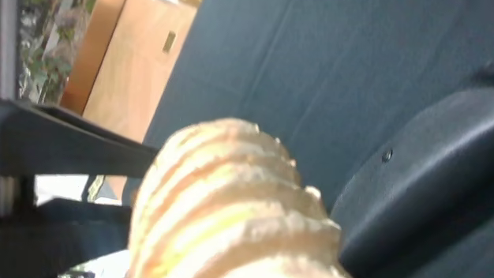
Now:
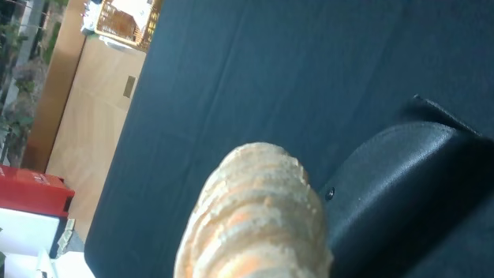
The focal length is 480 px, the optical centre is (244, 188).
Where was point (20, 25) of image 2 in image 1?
out of view
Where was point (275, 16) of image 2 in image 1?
out of view
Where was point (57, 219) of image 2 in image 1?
hidden
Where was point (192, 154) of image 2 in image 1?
[241, 108]
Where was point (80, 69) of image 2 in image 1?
[122, 19]
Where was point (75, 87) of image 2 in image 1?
[115, 37]
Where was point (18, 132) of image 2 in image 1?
[56, 78]
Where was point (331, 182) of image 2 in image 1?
[390, 143]
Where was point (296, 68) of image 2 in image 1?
[360, 26]
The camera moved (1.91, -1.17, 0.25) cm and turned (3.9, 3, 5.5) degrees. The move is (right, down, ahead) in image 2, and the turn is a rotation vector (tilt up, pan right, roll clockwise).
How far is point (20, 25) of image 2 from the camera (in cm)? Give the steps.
In image 1: out of view, so can't triangulate
Depth by eye ≈ 394.0 cm
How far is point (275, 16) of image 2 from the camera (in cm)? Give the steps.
In image 1: out of view, so can't triangulate
Depth by eye ≈ 46.7 cm
